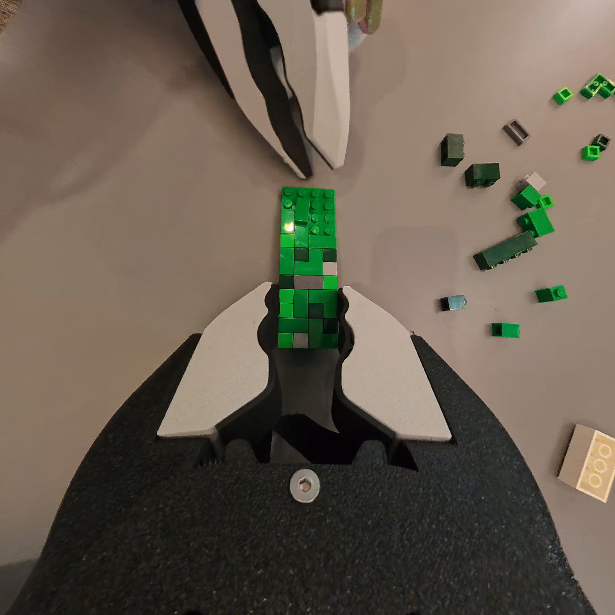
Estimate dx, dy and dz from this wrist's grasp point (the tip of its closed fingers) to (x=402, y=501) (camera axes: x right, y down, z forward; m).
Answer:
(0.017, 0.045, -0.096)

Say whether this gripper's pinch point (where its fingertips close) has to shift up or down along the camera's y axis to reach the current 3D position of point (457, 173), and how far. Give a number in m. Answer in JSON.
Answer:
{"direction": "up", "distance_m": 0.075}

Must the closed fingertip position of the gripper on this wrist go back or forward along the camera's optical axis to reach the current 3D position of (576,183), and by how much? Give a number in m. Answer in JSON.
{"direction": "forward", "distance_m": 0.018}

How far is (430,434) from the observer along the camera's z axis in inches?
2.45

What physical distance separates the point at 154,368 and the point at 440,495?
152mm

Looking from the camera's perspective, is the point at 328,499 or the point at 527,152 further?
the point at 527,152

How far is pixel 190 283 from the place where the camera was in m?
0.154

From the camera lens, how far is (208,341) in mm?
89

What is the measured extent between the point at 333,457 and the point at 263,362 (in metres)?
0.097

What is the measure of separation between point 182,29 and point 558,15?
0.827ft

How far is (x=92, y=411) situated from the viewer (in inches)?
5.76

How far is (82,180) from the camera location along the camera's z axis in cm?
16.0

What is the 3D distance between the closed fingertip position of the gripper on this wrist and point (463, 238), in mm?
102

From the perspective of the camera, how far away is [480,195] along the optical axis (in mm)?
161

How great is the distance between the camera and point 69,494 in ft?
0.168

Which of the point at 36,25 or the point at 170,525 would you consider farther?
the point at 36,25

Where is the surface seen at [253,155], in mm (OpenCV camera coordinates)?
(-34, -96, 163)

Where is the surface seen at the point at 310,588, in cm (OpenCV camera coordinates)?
(0.0, 4.2, 3.8)

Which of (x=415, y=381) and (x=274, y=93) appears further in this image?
(x=274, y=93)

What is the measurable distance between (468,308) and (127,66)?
10.47 inches

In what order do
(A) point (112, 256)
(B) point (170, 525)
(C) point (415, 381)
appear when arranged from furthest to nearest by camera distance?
1. (A) point (112, 256)
2. (C) point (415, 381)
3. (B) point (170, 525)

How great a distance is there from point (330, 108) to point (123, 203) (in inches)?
5.26

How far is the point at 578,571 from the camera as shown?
0.139 meters

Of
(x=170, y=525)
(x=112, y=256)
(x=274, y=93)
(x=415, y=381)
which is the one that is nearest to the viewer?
(x=170, y=525)

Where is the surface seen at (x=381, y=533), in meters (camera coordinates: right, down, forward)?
(0.013, 0.038, 0.043)

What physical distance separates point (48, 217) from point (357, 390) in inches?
8.17

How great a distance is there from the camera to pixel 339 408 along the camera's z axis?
72mm
